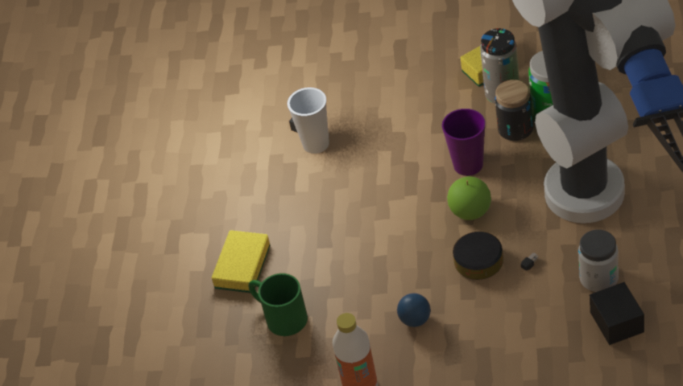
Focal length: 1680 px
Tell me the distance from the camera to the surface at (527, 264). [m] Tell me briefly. Depth: 2.9 m.
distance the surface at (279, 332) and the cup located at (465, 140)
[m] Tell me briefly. I get 0.5 m.
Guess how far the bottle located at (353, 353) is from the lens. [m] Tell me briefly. I'd estimate 2.6 m.
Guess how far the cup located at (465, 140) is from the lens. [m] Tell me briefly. Its depth is about 2.9 m.
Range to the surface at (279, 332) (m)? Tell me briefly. Depth: 2.8 m.
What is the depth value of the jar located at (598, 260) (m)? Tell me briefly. I'd say 2.8 m.
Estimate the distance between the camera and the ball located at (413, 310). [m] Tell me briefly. Looks like 2.8 m.
